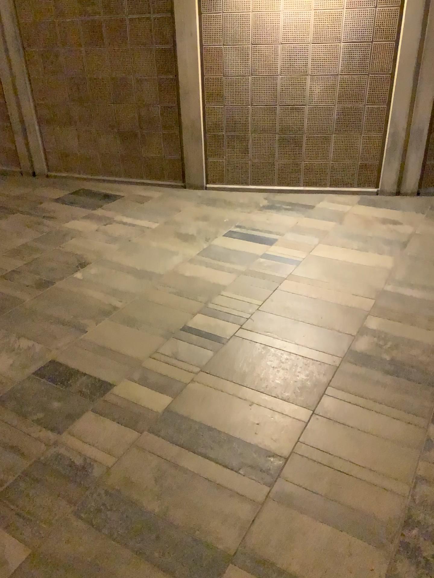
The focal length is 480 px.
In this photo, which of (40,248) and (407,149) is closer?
(40,248)

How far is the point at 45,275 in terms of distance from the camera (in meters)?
3.40

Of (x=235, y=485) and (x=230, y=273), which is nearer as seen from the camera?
(x=235, y=485)

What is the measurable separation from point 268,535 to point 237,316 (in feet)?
4.57

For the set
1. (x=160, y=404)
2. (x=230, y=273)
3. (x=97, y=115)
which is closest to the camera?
(x=160, y=404)

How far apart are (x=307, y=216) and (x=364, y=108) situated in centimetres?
111

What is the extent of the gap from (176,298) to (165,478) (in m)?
1.39

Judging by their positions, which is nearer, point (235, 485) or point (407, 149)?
point (235, 485)

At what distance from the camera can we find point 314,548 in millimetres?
1605

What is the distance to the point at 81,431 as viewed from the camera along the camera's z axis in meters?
2.09

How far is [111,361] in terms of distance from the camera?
8.32 ft

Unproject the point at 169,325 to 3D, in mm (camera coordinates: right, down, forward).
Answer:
(-273, 249, 2820)

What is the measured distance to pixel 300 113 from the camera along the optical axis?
4.41m

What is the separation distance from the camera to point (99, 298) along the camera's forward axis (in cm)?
311

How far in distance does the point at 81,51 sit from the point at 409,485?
4.67m

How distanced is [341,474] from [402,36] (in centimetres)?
364

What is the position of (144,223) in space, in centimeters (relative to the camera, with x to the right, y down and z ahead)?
(-62, -52, 419)

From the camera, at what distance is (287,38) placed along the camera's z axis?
4.15 m

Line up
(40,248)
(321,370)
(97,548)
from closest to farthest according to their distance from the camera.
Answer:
1. (97,548)
2. (321,370)
3. (40,248)

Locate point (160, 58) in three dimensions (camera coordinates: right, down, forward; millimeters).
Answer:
(-518, -2091, 4477)

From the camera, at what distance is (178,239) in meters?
3.88

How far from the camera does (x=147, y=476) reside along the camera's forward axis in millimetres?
1876

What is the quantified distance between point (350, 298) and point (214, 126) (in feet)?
8.06
